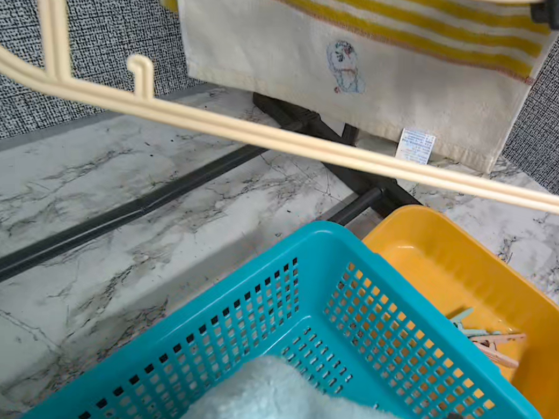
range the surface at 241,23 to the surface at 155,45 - 245 mm
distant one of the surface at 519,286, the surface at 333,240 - The surface at 519,286
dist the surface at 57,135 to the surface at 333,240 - 379 mm
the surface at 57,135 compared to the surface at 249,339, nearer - The surface at 249,339
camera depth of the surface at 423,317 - 279 mm
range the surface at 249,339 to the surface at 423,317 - 155 mm
